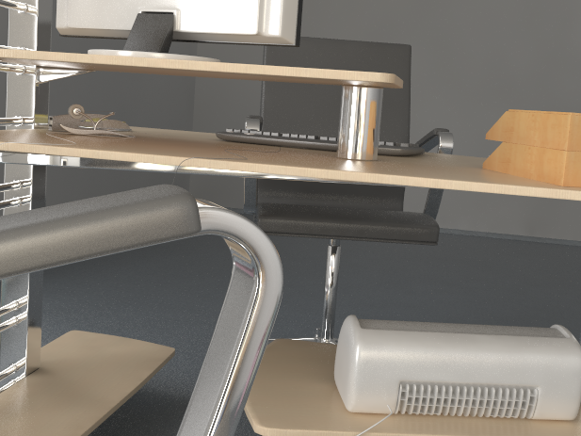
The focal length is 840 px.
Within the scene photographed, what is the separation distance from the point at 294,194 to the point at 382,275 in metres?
1.62

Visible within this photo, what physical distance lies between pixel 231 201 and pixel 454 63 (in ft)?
6.08

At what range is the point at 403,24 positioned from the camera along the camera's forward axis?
5730 millimetres

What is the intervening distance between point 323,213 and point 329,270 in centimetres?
33

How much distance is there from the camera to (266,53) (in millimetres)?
2699

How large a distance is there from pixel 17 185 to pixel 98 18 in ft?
1.72

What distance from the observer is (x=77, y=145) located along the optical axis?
146 cm

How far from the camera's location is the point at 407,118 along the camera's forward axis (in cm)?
269

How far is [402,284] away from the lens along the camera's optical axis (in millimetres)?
4014

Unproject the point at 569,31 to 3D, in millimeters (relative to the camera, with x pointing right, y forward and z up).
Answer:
(1848, 5548, 1237)

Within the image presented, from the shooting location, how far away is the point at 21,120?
1.91 metres

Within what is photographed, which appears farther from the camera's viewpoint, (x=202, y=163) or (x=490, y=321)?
(x=490, y=321)

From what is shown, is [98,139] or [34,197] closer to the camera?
[98,139]

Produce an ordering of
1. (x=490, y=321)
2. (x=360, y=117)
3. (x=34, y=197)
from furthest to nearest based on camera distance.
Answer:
(x=490, y=321) > (x=34, y=197) > (x=360, y=117)

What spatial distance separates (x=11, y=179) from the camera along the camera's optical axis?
1.95 metres

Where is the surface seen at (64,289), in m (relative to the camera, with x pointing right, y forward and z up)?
(-0.93, 3.44, -0.30)

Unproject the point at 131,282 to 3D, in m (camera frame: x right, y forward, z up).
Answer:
(-0.70, 3.66, -0.28)

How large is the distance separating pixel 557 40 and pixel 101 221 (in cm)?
563

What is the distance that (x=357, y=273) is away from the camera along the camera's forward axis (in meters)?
4.21

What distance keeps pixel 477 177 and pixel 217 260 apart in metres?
2.99

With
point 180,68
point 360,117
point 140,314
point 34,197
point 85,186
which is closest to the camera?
point 180,68

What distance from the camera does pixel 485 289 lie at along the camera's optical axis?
405 centimetres

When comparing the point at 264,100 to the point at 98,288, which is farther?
the point at 98,288
